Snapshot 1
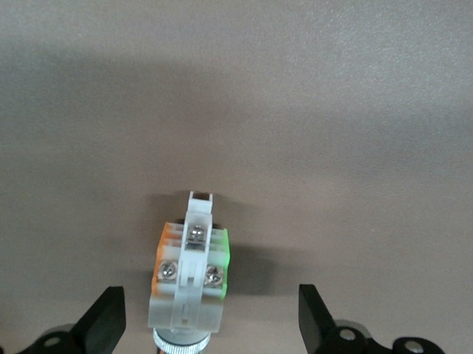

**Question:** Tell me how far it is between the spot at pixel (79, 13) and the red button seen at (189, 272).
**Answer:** The straight-line distance between the spot at pixel (79, 13) and the red button seen at (189, 272) is 0.108 m.

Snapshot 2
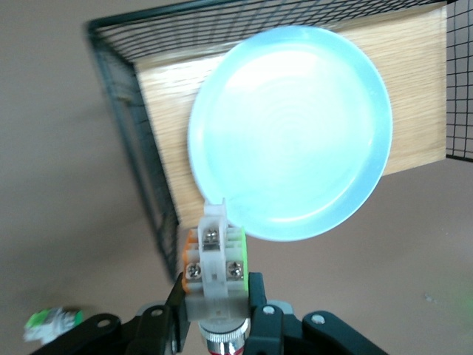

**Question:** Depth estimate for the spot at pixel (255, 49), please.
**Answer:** Measured from the camera, the spot at pixel (255, 49) is 0.230 m away.

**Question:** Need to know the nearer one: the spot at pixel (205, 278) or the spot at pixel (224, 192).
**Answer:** Between the spot at pixel (205, 278) and the spot at pixel (224, 192), the one that comes first in depth is the spot at pixel (205, 278).

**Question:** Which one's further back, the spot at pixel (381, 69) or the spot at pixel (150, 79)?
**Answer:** In this photo, of the spot at pixel (381, 69) and the spot at pixel (150, 79), the more distant one is the spot at pixel (381, 69).

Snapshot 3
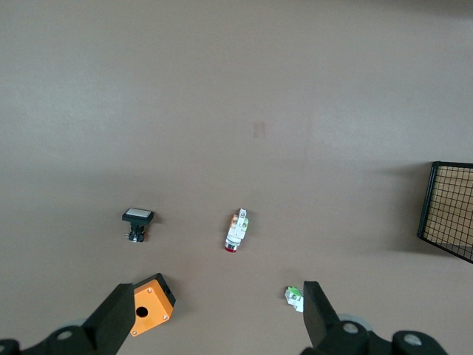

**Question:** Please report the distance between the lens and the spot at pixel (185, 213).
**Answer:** The camera sees the spot at pixel (185, 213) at a depth of 0.561 m.

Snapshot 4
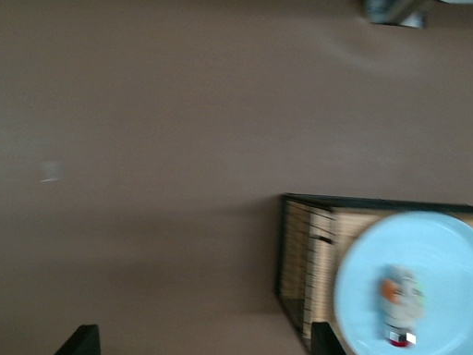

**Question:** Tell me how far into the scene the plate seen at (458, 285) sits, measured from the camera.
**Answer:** The distance between the lens and the plate seen at (458, 285) is 0.397 m.

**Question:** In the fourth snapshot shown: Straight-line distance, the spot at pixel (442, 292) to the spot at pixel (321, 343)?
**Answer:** The vector from the spot at pixel (442, 292) to the spot at pixel (321, 343) has a length of 0.342 m.

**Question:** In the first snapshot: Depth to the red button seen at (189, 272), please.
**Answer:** Along the camera's viewing axis, the red button seen at (189, 272) is 0.122 m out.

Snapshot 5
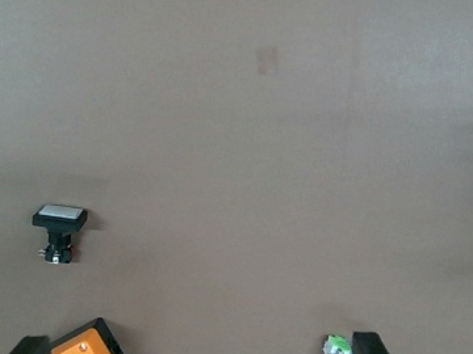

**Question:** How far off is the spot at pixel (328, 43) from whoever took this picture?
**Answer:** The camera is separated from the spot at pixel (328, 43) by 0.546 m.

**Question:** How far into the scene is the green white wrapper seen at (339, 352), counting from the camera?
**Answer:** Seen from the camera, the green white wrapper seen at (339, 352) lies at a depth of 0.562 m.

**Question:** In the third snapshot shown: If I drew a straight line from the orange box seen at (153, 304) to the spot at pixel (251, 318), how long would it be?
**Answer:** Straight-line distance, the orange box seen at (153, 304) to the spot at pixel (251, 318): 0.206 m.

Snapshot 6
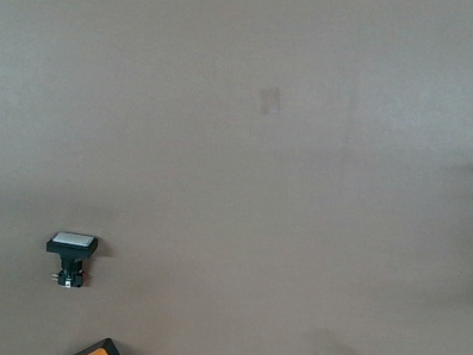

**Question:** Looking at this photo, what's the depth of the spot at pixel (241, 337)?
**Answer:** The image puts the spot at pixel (241, 337) at a depth of 0.558 m.

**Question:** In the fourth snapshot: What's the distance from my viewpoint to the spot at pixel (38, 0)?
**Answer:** The distance from the camera to the spot at pixel (38, 0) is 0.529 m.

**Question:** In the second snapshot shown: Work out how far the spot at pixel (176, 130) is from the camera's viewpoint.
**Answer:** Measured from the camera, the spot at pixel (176, 130) is 0.247 m away.

